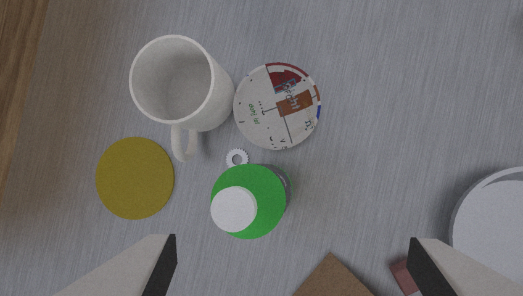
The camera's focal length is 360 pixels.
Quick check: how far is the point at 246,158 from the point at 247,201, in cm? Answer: 17.8 centimetres
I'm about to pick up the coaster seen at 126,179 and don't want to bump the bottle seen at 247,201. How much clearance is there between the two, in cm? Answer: 8.0 centimetres
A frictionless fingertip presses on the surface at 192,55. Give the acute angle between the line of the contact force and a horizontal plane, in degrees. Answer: 0°
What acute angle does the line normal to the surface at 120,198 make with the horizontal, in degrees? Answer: 90°
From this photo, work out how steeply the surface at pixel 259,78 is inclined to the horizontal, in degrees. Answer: 43°
